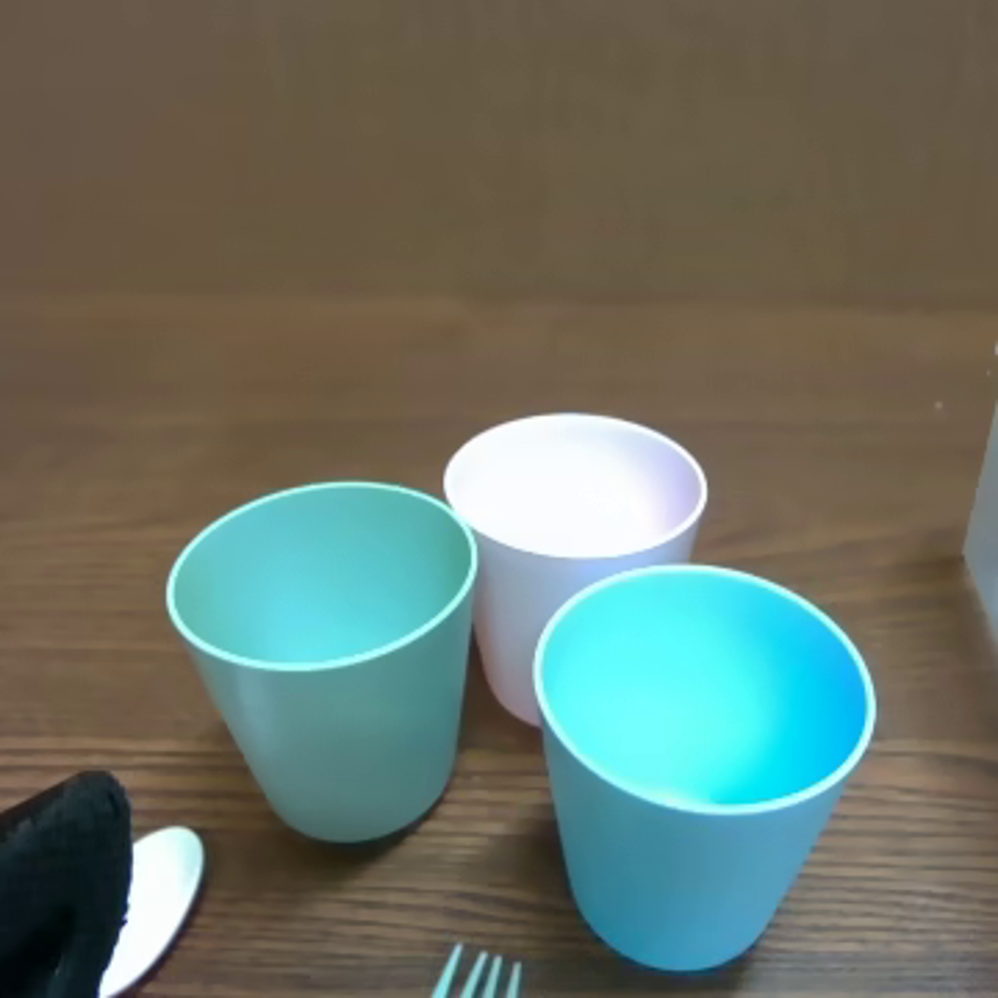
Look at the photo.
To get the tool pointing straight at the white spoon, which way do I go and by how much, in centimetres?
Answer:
left: 11 and down: 13
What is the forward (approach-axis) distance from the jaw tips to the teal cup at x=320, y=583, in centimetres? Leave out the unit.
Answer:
17
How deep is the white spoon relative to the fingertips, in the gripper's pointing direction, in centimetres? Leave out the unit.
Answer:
11
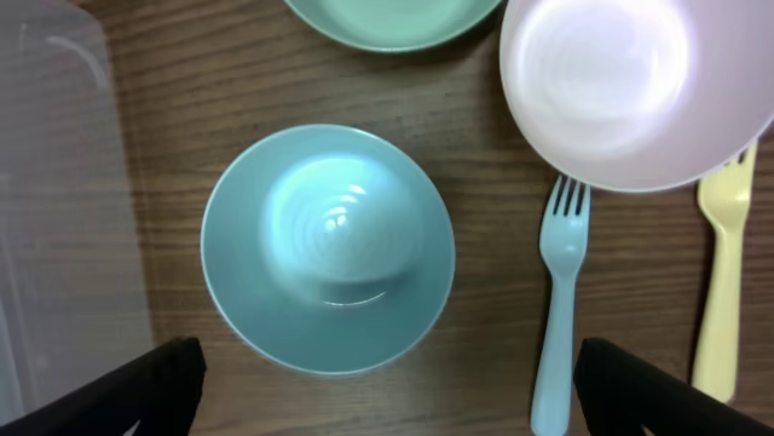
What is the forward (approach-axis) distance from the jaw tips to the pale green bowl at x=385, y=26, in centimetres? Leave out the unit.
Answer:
16
